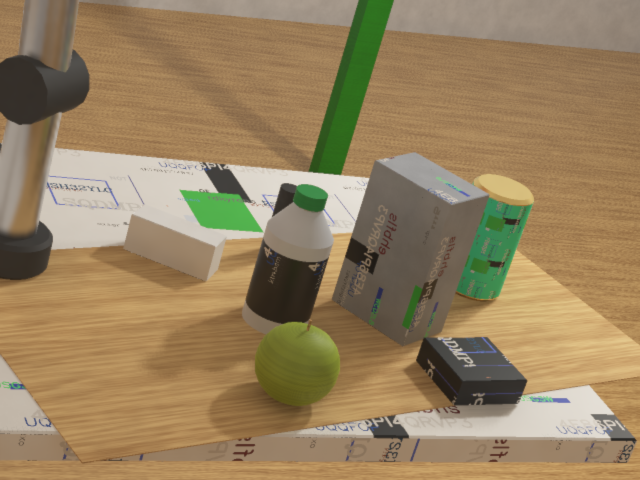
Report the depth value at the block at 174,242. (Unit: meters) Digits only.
1.46
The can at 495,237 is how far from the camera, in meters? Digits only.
1.55
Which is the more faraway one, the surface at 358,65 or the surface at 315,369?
surface at 358,65
